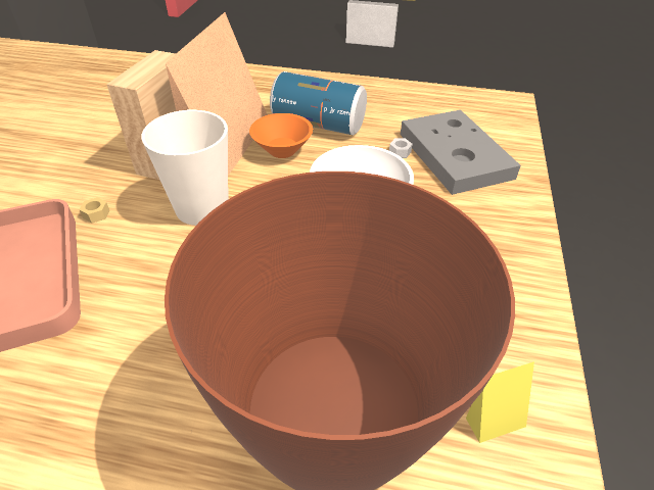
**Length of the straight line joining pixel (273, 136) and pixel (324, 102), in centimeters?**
8.2

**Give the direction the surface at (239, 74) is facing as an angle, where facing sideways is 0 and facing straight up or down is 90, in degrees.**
18

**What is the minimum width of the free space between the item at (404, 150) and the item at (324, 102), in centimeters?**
5.3

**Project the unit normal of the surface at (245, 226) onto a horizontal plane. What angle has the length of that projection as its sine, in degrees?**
83

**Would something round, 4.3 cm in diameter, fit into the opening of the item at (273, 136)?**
yes

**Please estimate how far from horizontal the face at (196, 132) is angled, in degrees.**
83

